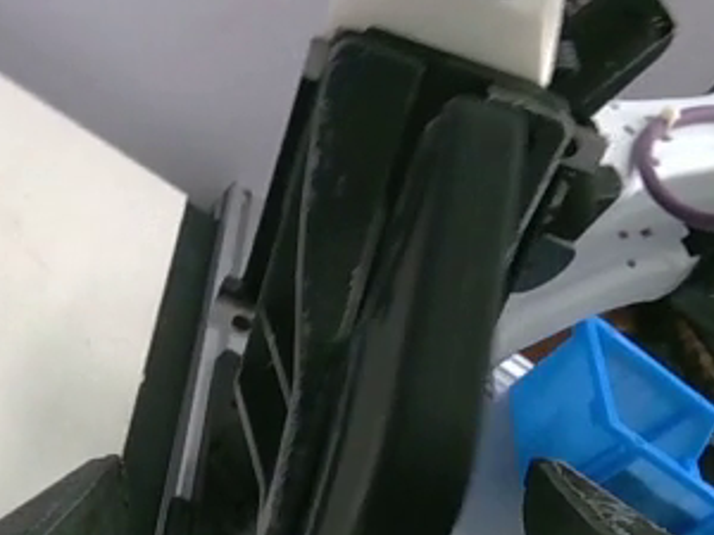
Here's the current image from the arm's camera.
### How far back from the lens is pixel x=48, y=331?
about 569 millimeters

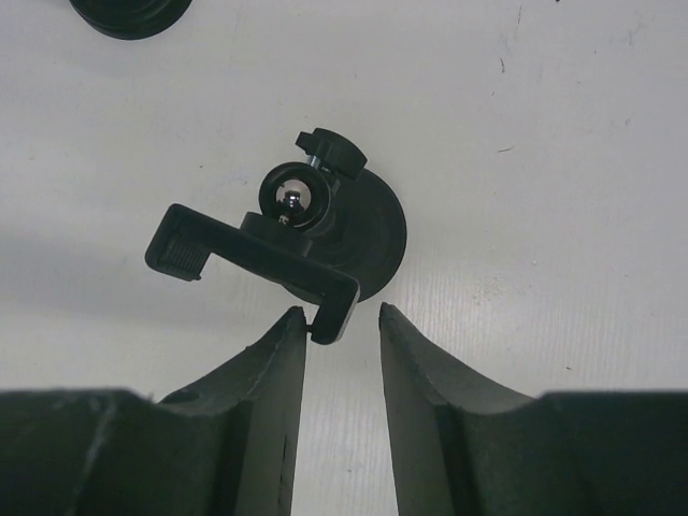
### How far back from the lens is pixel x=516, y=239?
about 324 millimeters

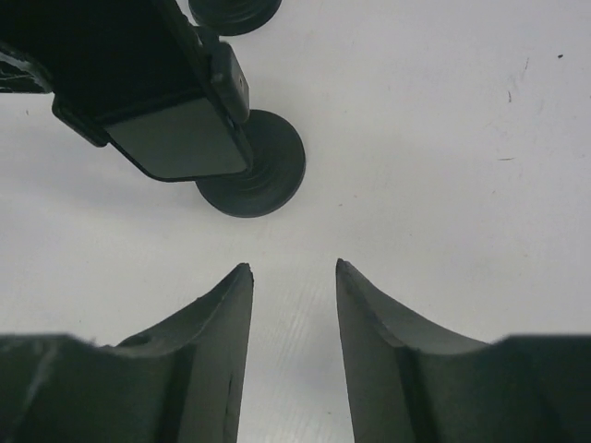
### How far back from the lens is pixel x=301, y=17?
about 408 millimeters

